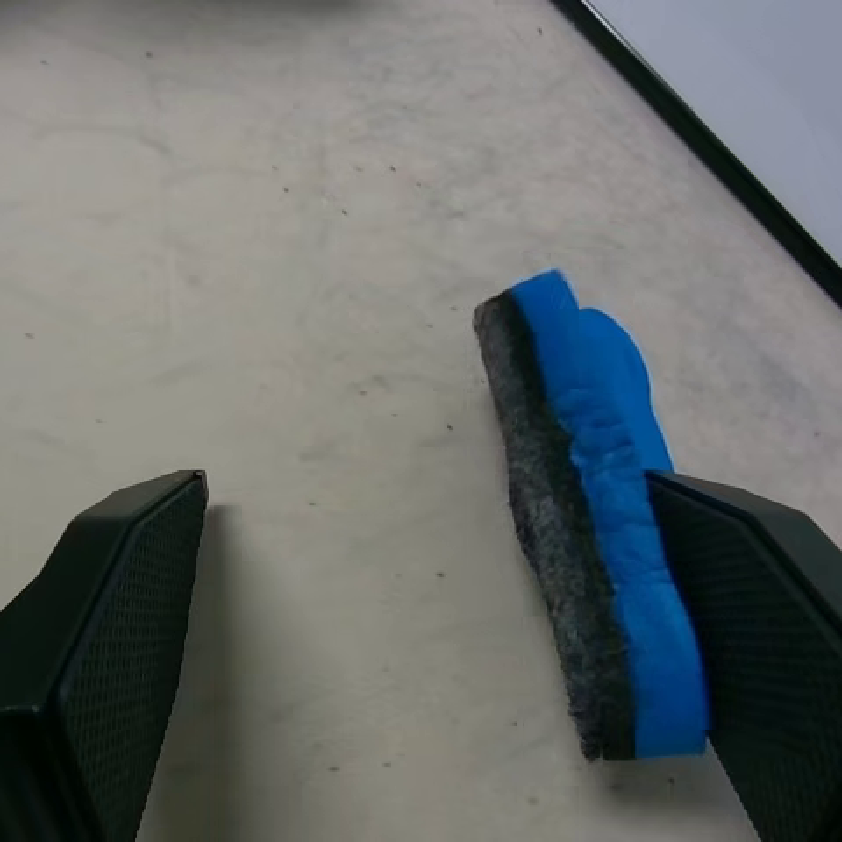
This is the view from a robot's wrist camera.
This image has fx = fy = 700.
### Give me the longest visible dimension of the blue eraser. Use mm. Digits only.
72

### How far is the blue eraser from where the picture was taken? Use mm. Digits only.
92

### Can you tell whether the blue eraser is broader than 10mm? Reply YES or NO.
YES

